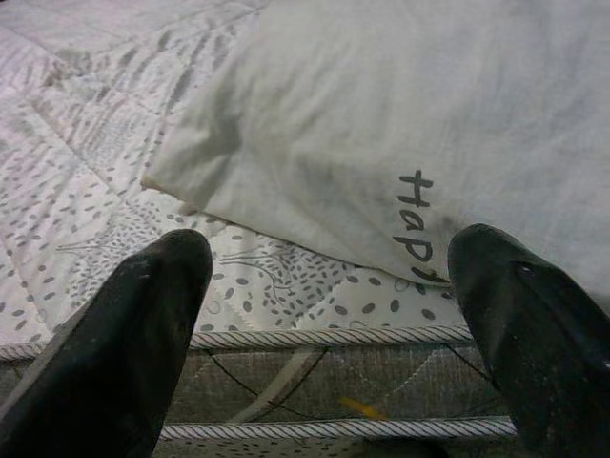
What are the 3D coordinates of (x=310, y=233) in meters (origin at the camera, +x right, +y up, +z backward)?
(0.002, -0.003, -0.284)

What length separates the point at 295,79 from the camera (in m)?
0.22

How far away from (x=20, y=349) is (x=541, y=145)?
0.33 m

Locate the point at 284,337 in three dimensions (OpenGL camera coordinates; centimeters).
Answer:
(-1.4, -6.7, -23.8)

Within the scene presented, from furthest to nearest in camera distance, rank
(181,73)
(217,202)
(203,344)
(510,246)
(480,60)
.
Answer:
(181,73) > (217,202) > (203,344) > (480,60) > (510,246)

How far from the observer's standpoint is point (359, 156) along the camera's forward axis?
202 mm

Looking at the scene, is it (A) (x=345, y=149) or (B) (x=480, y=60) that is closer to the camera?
(B) (x=480, y=60)

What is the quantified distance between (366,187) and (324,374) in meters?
0.12

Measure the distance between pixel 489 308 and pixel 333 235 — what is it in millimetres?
189

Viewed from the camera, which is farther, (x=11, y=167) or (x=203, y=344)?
(x=11, y=167)

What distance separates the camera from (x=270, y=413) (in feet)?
0.84

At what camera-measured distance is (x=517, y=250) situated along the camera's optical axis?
0.08 meters

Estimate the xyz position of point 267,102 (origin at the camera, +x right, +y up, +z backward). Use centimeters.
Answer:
(-2.5, 7.8, -23.9)

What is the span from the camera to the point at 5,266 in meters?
0.31

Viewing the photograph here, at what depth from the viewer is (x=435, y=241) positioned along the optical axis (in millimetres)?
197

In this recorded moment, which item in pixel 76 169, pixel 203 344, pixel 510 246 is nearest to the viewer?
pixel 510 246

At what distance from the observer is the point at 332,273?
26.4 centimetres

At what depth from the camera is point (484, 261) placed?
8.2cm

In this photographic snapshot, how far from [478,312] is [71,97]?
1.930ft

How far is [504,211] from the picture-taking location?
0.16 m

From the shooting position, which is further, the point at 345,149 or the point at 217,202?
the point at 217,202

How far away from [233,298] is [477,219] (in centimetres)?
16.4

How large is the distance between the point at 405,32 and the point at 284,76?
0.07 metres
